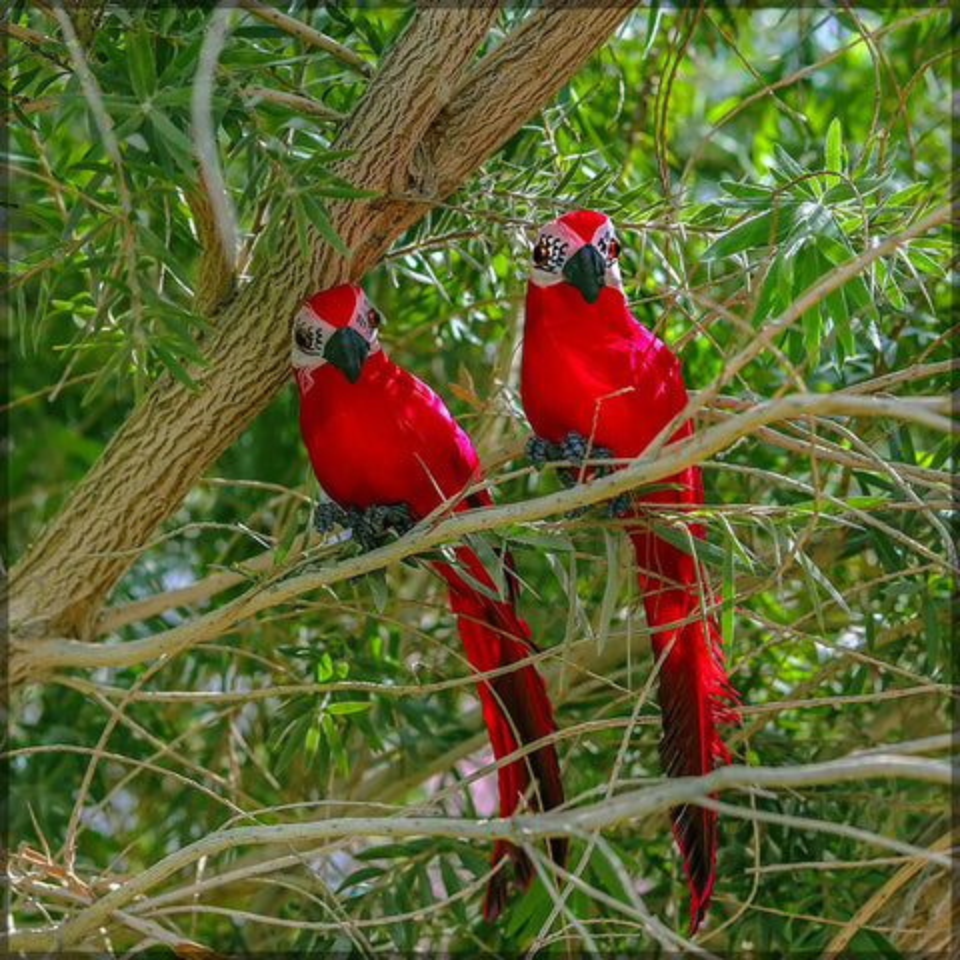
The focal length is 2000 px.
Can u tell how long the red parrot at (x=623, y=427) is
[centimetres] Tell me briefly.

around 50 cm

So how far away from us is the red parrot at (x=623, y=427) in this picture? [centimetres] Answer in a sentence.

It's 136 cm away.

